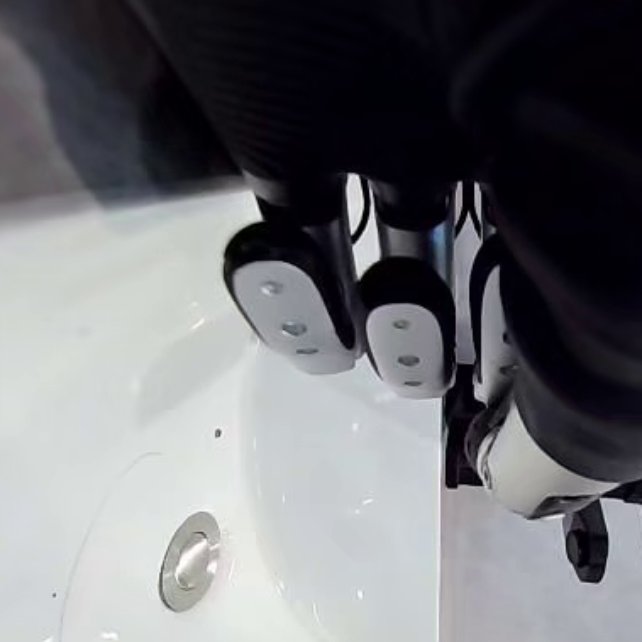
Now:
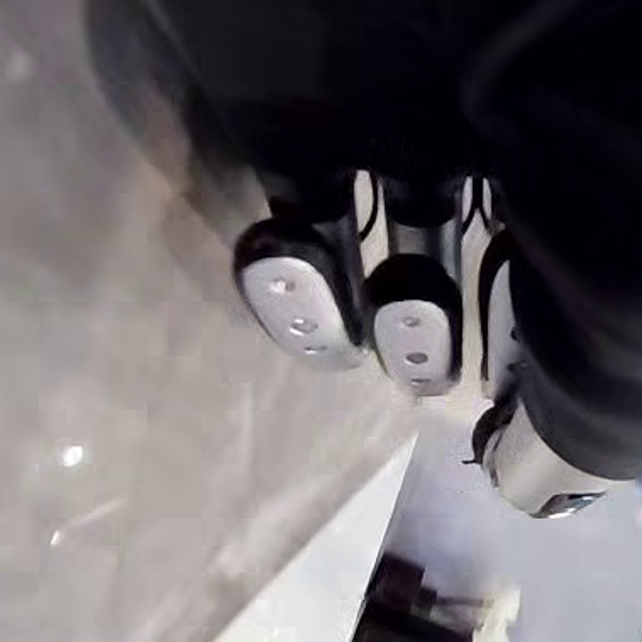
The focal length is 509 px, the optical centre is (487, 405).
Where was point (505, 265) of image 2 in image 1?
on the gripper
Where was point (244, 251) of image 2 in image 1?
on the gripper
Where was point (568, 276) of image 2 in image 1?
on the gripper
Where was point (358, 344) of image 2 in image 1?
on the gripper
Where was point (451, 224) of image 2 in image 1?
on the gripper
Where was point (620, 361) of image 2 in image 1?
on the gripper
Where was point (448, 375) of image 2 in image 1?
on the gripper
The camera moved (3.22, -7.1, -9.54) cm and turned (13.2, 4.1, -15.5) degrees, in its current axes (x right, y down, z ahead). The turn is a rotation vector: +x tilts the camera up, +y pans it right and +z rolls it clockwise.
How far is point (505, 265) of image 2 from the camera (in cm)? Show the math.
In image 1: it moves with the camera, so can't triangulate
Estimated depth ≈ 8.2 cm
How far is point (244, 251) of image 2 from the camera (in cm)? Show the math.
In image 1: it moves with the camera, so can't triangulate
Estimated depth ≈ 9.2 cm
